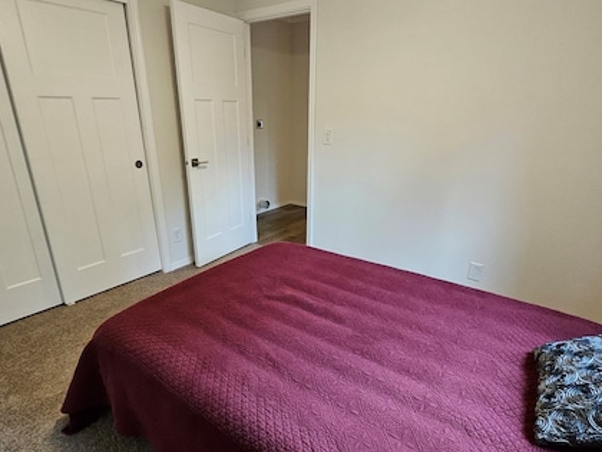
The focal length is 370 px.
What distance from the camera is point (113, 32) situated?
8.30 ft

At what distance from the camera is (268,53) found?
464 cm

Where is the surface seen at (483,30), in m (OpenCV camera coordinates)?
(1.05, -1.11, 2.15)

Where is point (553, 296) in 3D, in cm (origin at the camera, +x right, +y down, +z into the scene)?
(154, 43, 220)

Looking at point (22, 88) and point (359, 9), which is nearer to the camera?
point (22, 88)

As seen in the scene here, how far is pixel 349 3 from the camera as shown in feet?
8.52

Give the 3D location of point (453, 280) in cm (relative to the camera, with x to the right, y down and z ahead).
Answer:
(106, 38, 251)

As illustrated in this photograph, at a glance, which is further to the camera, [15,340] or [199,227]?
[199,227]

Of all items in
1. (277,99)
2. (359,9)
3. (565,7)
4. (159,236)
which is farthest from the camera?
(277,99)

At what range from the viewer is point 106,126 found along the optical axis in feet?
8.43

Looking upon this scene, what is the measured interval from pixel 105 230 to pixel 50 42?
120 cm

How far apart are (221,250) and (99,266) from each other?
1051mm

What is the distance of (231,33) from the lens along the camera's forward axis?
3.08 metres

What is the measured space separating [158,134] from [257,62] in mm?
2134

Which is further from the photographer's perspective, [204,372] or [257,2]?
[257,2]

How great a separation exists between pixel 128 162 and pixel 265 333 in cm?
200

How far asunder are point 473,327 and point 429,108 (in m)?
1.58

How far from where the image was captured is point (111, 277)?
2761 millimetres

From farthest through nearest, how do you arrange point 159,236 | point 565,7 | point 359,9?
point 159,236 > point 359,9 > point 565,7

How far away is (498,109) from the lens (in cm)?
218

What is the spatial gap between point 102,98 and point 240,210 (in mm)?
1458

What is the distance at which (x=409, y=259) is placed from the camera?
8.85 feet

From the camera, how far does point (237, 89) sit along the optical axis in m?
3.24
